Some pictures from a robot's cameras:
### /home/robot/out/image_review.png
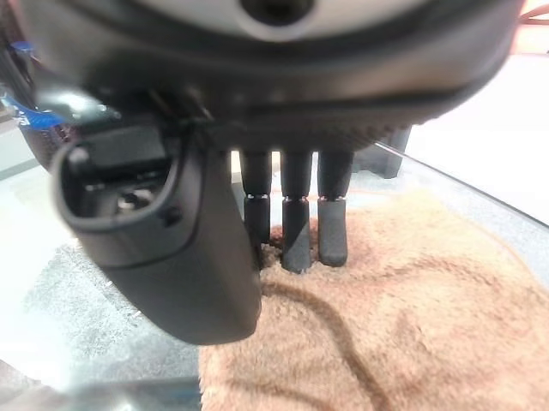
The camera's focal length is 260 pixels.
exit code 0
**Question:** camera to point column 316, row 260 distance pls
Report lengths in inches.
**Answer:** 5.2 inches

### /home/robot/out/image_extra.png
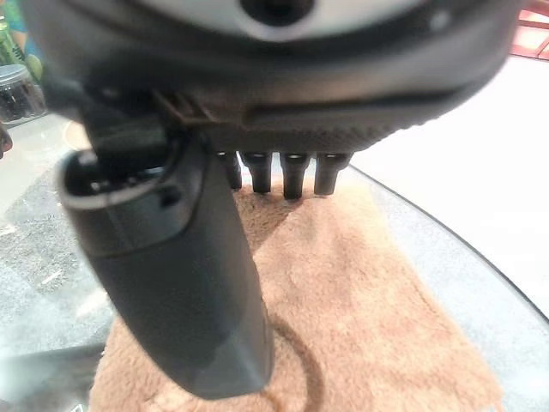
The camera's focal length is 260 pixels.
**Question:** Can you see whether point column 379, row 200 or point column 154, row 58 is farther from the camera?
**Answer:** point column 379, row 200

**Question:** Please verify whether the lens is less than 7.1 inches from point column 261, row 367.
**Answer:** yep

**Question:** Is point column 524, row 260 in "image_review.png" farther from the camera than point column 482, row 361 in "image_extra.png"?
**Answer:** yep

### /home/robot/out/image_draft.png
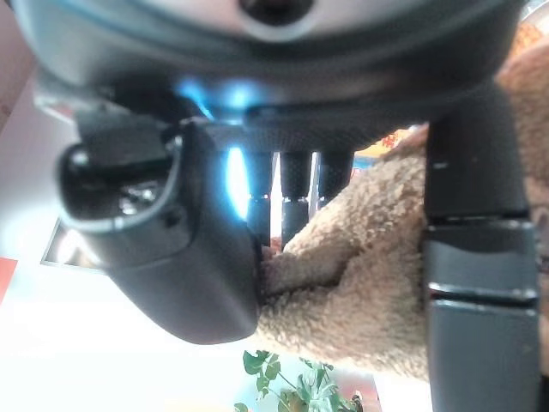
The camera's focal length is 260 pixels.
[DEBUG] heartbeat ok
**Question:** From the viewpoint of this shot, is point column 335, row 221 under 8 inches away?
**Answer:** yep

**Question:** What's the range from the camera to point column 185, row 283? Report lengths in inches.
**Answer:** 2.5 inches

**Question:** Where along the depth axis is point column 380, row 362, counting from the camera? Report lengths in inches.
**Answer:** 3.3 inches

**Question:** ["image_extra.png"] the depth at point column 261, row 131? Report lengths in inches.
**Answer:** 3.0 inches

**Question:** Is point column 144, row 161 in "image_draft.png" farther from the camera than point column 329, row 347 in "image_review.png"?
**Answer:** nope

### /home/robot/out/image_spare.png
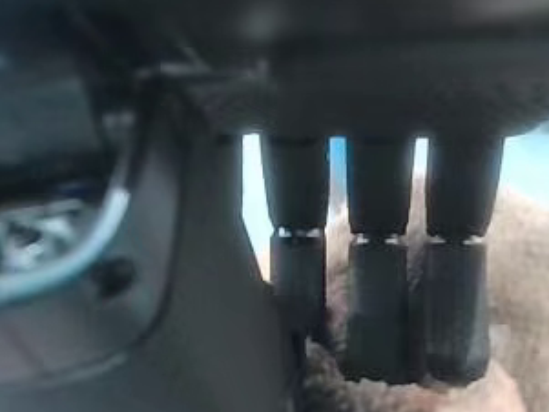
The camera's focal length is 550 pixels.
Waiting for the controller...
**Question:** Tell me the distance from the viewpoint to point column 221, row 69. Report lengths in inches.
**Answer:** 2.3 inches

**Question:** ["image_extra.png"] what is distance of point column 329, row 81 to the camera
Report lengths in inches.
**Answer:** 2.0 inches

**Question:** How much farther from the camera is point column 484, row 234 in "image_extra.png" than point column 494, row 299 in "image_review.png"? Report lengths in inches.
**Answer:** 4.1 inches

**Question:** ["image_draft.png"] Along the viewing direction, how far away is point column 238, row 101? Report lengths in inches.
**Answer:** 2.1 inches

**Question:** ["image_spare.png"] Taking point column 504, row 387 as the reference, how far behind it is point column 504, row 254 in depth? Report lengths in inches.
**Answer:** 1.6 inches

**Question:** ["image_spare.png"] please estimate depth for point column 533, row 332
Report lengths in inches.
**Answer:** 5.3 inches

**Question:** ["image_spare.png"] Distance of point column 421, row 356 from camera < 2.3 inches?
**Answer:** nope

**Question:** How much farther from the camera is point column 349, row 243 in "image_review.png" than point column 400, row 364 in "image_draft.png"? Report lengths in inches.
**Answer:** 2.3 inches

